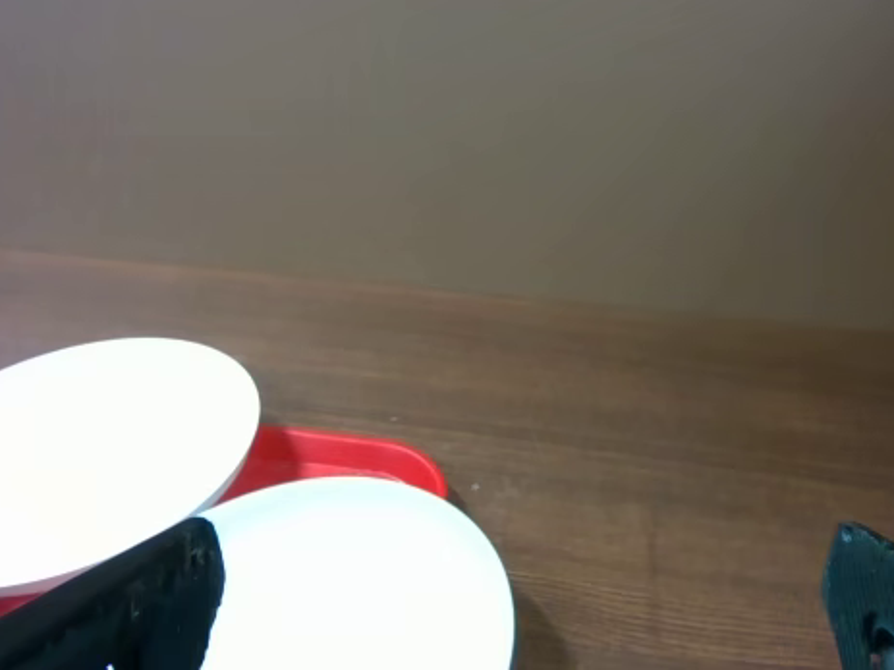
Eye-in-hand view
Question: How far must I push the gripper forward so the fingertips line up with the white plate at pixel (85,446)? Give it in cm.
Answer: approx. 23.1 cm

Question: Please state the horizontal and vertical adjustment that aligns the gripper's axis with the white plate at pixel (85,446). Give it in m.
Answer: left 0.262 m / down 0.151 m

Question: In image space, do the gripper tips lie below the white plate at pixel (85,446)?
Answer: yes

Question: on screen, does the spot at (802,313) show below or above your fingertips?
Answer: above

